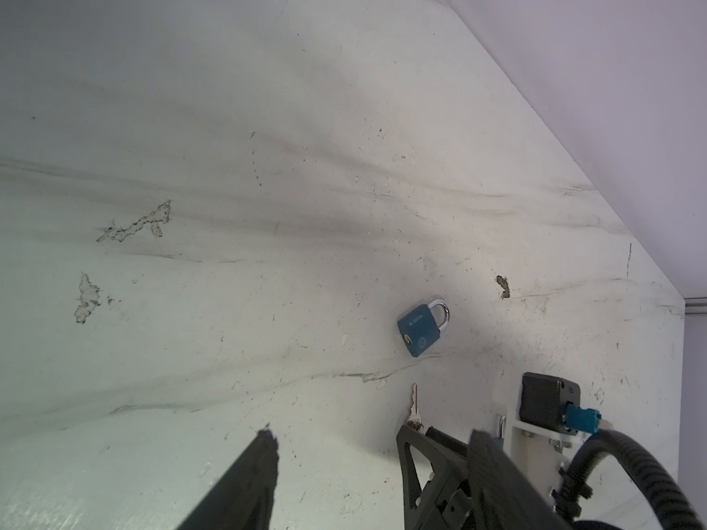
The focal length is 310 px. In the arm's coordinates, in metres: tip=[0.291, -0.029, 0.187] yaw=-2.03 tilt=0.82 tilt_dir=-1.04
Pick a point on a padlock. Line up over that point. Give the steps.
Padlock: pixel (419, 330)
Where the gripper would land: (260, 382)
Offset right in the picture ≈ 0.143 m
Offset up in the picture ≈ 0.037 m
Picture right, in the arm's axes = (cos(yaw), sin(yaw)) = (cos(-2.03), sin(-2.03)) = (-0.443, -0.896)
Picture up, in the arm's axes = (-sin(yaw), cos(yaw)) = (0.896, -0.443)
Move = offset right × picture right + offset up × picture up = 0.143 × (-0.443, -0.896) + 0.037 × (0.896, -0.443) = (-0.030, -0.145) m
New position = tip + move = (0.291, -0.029) + (-0.030, -0.145) = (0.261, -0.174) m
Length of the move = √((-0.030)² + (-0.145)²) = 0.148 m
Lined up before the move (within 0.02 m)? 0.148 ≥ 0.02, so no
